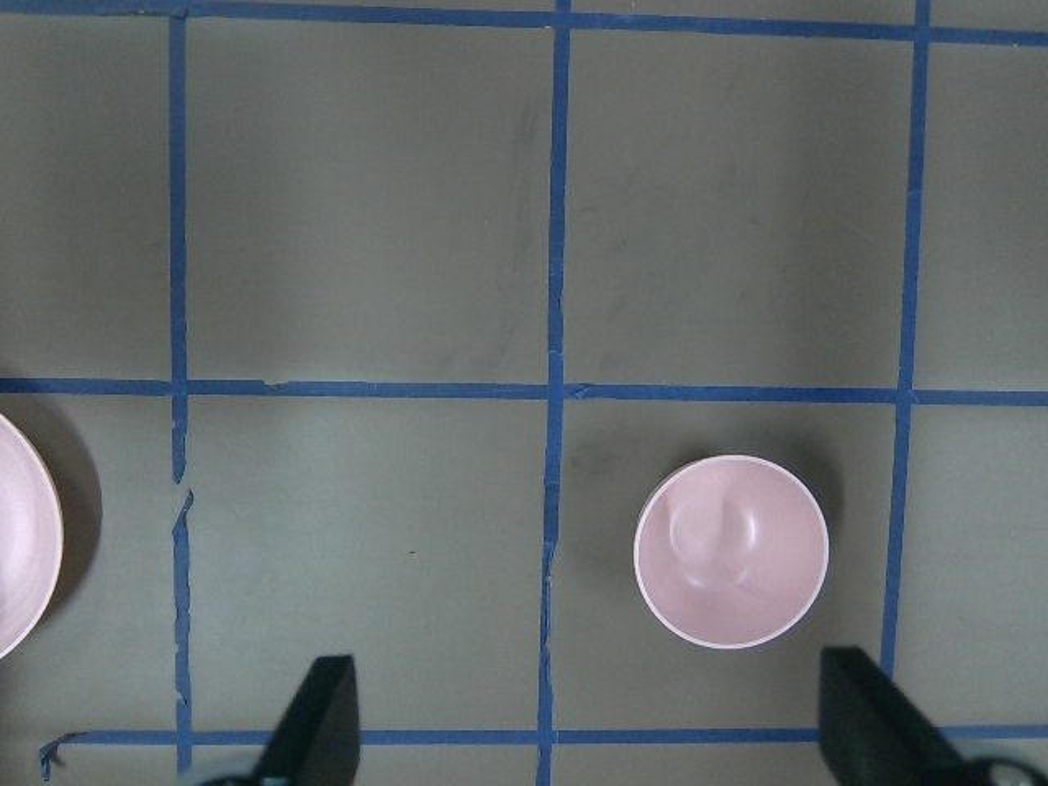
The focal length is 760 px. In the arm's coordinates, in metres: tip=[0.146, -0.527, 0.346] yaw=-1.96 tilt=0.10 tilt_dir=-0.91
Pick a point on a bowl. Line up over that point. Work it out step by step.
Bowl: at (732, 541)
Where the gripper would land: (525, 474)
Error right in the picture ≈ 0.138 m
Error up in the picture ≈ -0.048 m
Picture right, in the arm's axes = (cos(yaw), sin(yaw)) = (cos(-1.96), sin(-1.96)) = (-0.379, -0.925)
Picture up, in the arm's axes = (-sin(yaw), cos(yaw)) = (0.925, -0.379)
Move = error right × picture right + error up × picture up = 0.138 × (-0.379, -0.925) + (-0.048) × (0.925, -0.379) = (-0.097, -0.109) m
Target = tip + move = (0.146, -0.527) + (-0.097, -0.109) = (0.049, -0.636) m
Distance to move = √((-0.097)² + (-0.109)²) = 0.146 m
Lined up before the move (within 0.02 m)? 0.146 ≥ 0.02, so no
